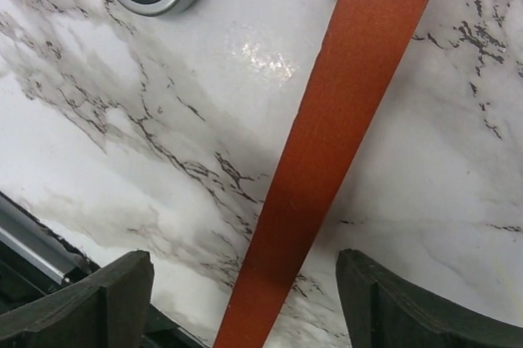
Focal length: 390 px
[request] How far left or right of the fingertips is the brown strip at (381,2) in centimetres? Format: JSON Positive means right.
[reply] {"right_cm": 3.6}
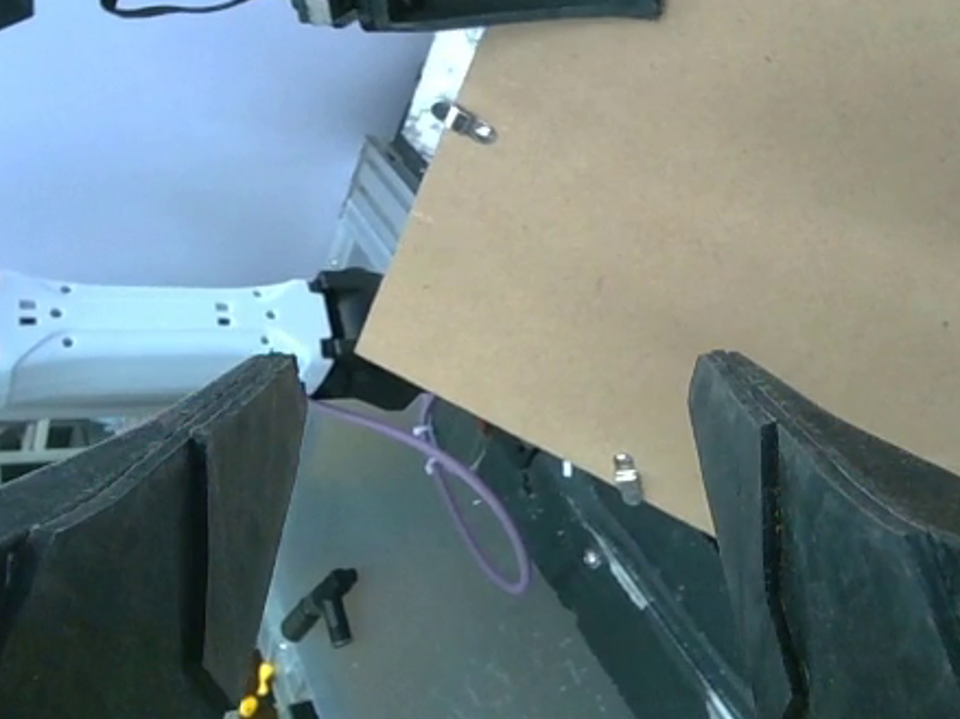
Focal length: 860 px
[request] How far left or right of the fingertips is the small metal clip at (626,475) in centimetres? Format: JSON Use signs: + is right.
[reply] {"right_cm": 3.9}
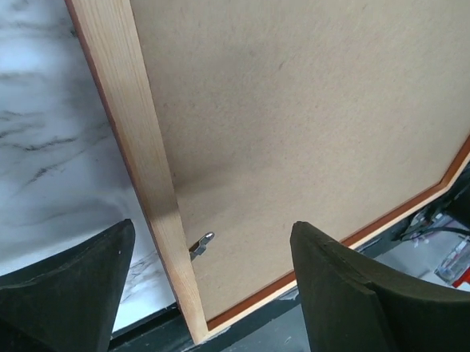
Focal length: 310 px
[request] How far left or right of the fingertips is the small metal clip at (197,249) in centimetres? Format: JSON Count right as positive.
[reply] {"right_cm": -1.2}
